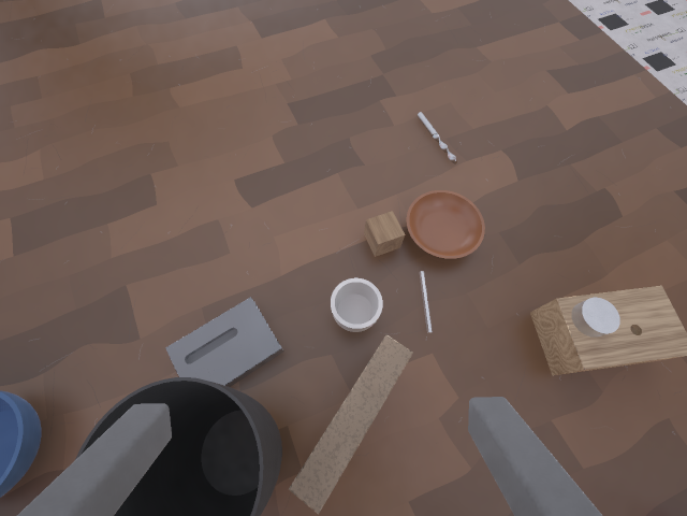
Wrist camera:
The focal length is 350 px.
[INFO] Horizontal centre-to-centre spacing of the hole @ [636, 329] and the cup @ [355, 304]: 22.9cm
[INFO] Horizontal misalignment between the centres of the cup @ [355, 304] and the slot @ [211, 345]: 13.0cm
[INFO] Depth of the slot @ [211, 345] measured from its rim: 0.6cm
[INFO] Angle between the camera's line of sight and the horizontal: 66 degrees
